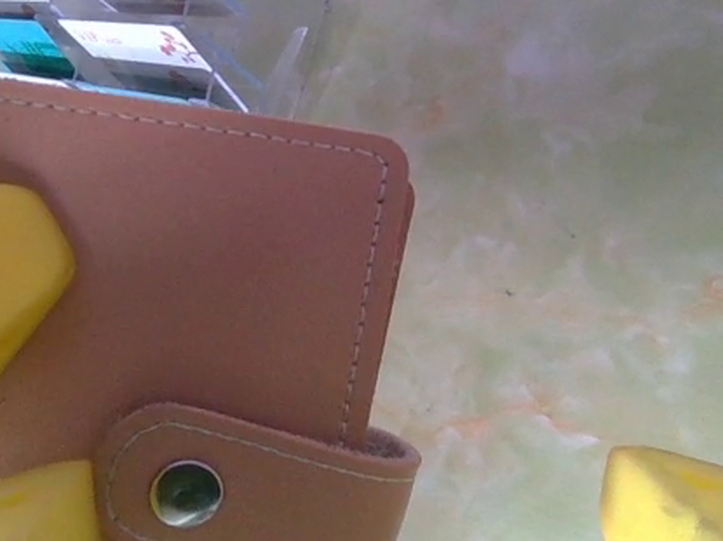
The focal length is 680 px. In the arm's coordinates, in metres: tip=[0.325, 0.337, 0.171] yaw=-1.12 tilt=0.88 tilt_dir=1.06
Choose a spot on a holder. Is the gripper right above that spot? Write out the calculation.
Holder: pixel (215, 256)
Where the gripper would land: (353, 487)
Gap right in the image ≈ -0.010 m
Gap up in the image ≈ 0.030 m
Image right, in the arm's axes = (cos(yaw), sin(yaw)) = (cos(-1.12), sin(-1.12)) = (0.436, -0.900)
Image up, in the arm's axes = (-sin(yaw), cos(yaw)) = (0.900, 0.436)
Move = gap right * image right + gap up * image up = -0.010 * (0.436, -0.900) + 0.030 * (0.900, 0.436) = (0.023, 0.022) m
New position = tip + move = (0.325, 0.337) + (0.023, 0.022) = (0.348, 0.359) m
Length of the move = sqrt(0.023^2 + 0.022^2) = 0.032 m
Lined up (within 0.02 m)? 0.032 >= 0.02, so no
